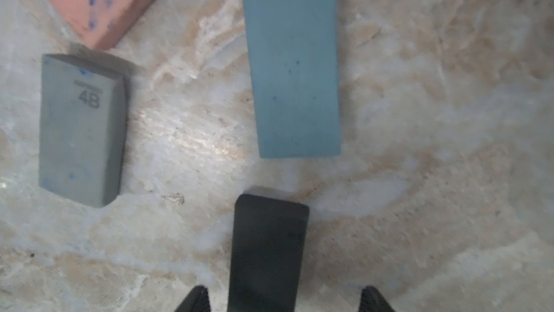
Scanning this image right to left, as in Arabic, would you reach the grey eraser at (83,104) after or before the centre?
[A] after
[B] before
A
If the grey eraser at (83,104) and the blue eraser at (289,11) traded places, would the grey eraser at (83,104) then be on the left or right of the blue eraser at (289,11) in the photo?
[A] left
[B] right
B
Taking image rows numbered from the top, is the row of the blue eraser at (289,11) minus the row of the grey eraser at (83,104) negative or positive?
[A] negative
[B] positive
A
